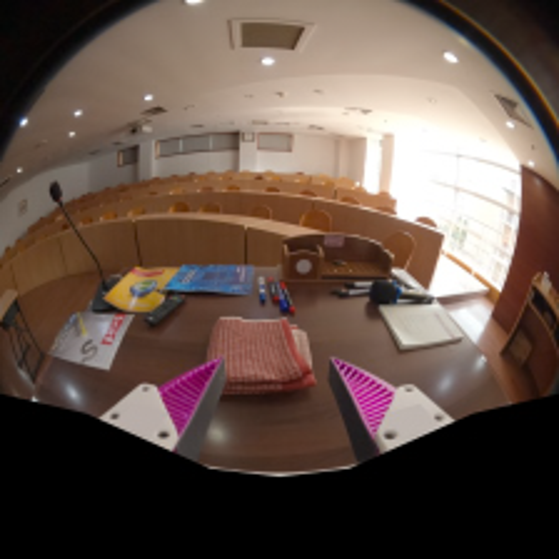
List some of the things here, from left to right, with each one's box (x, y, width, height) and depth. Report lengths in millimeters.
- wooden chair: [100, 210, 17, 12]; 2872 mm
- yellow book: [105, 267, 72, 45]; 611 mm
- black remote control: [145, 294, 40, 33]; 565 mm
- blue book: [165, 265, 90, 29]; 703 mm
- red checkered cloth: [207, 317, 110, 77]; 398 mm
- wooden chair: [250, 205, 22, 15]; 2700 mm
- wooden desk organizer: [282, 235, 110, 45]; 692 mm
- wooden chair: [299, 210, 33, 22]; 2623 mm
- black microphone: [369, 280, 65, 24]; 620 mm
- white notebook: [379, 302, 85, 47]; 522 mm
- wooden chair: [382, 232, 35, 38]; 2076 mm

